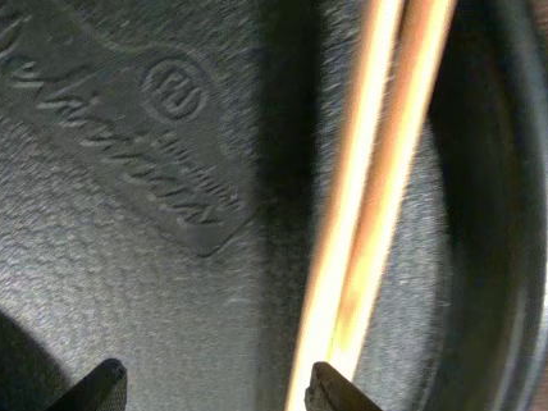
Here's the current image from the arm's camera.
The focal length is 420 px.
Input: alignment move for the chopsticks at x=370, y=219? No need to be exact. Reply in plain English.
Output: 4 centimetres right and 3 centimetres up to line up with the chopsticks at x=370, y=219.
